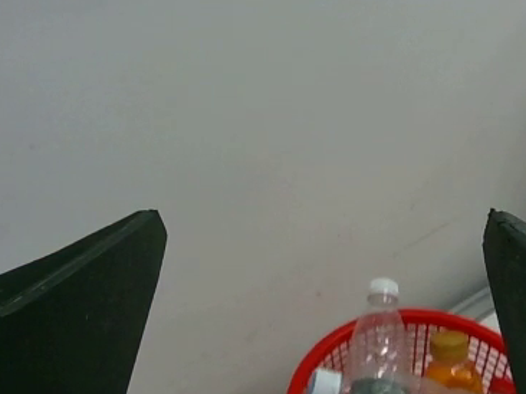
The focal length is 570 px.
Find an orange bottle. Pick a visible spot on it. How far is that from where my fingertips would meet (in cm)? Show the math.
Where the fingertips would meet: at (317, 224), depth: about 14.9 cm
Orange bottle: at (450, 368), depth: about 57.5 cm
Ahead = object depth - fingertip depth = 57.5 - 14.9 = 42.6 cm
Right of the fingertips: about 11.7 cm
Down from the fingertips: about 20.1 cm
Distance = sqrt(ahead^2 + right^2 + down^2) = sqrt(42.6^2 + 11.7^2 + 20.1^2) = 48.5 cm
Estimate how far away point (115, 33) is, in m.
0.481
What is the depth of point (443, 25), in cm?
71.7
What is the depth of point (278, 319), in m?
0.726
